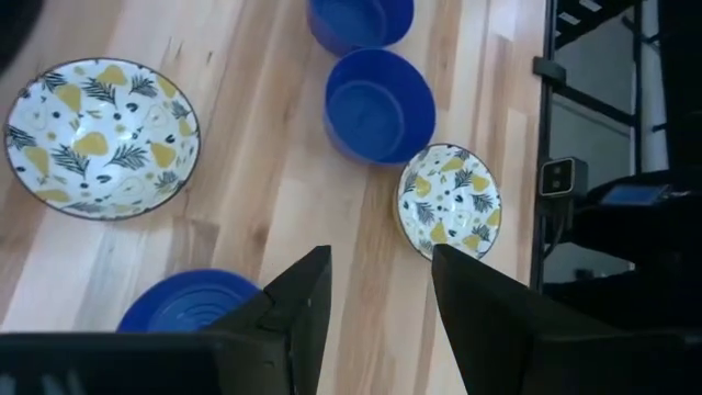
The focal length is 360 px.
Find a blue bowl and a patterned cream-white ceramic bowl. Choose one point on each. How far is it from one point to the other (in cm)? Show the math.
Blue bowl: pixel (381, 110), depth ≈ 40.1 cm
Patterned cream-white ceramic bowl: pixel (103, 130), depth ≈ 29.4 cm
Difference in the image plane ≈ 24.4 cm
Depth difference = 40.1 - 29.4 = 10.7 cm
Straight-line distance = √(difference in the image plane² + depth difference²) = √(24.4² + 10.7²) = 26.6 cm
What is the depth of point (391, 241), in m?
0.385
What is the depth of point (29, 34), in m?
0.297
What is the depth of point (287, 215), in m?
0.351
